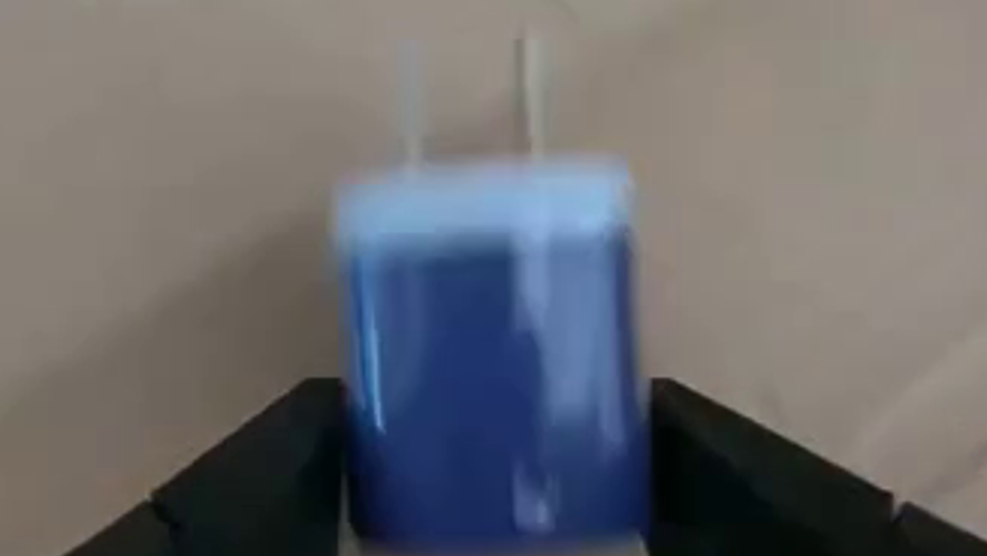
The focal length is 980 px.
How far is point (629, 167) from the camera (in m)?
0.116
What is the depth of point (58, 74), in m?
0.113
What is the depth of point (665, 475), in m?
0.092
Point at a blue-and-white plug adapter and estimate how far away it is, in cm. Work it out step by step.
Pixel: (496, 355)
Opposite edges: (344, 309), (630, 288)
Apparent size = sqrt((630 - 344)^2 + (309 - 288)^2) = 287 px
True size ≈ 2.7 cm
Depth = focal length * true size / apparent size = 980 * 2.7 / 287 = 9.2 cm
